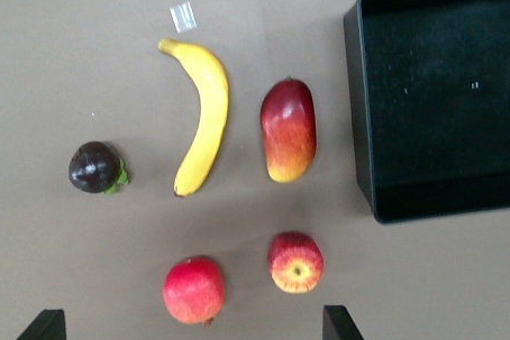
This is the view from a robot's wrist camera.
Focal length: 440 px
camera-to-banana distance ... 50.1 centimeters.
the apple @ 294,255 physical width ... 6.3 centimeters.
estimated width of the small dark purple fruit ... 6.4 centimeters.
